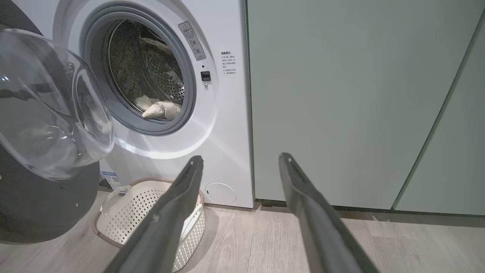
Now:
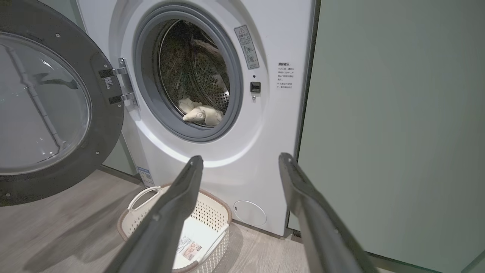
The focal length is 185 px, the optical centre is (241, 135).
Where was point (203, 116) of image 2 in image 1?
[162, 111]
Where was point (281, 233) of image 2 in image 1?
[251, 206]
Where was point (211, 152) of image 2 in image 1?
[175, 143]
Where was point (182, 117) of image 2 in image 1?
[142, 114]
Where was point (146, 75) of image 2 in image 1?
[97, 77]
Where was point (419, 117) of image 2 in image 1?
[336, 85]
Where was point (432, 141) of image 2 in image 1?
[348, 103]
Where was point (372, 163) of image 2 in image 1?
[310, 128]
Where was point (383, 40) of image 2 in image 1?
[299, 26]
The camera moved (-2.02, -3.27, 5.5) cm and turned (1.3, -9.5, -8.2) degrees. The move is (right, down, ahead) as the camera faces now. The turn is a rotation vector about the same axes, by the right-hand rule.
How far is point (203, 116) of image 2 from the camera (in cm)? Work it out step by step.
Match in image 1: (162, 111)
Lens distortion: small
Corrected for the turn = (162, 111) rotated by (-1.3, 9.5, 8.2) degrees = (200, 108)
Shift in y = 108 − 116 = -8 px, too small to triangulate
Depth by eye ≈ 58.5 cm
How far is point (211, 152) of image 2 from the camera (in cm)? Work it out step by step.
Match in image 1: (175, 143)
Lens distortion: small
Corrected for the turn = (175, 143) rotated by (-1.3, 9.5, 8.2) degrees = (207, 140)
Shift in y = 140 − 152 = -12 px
Pixels from centre = 140 − 135 = 5 px
Depth = (focal length × move down − pixels from centre × move ahead) ÷ shift = (185 × (-3.27) − 5 × 5.5) ÷ (-12) = (-604.95 − 27.5) ÷ (-12) = -632.45 ÷ (-12) = 52.7 cm
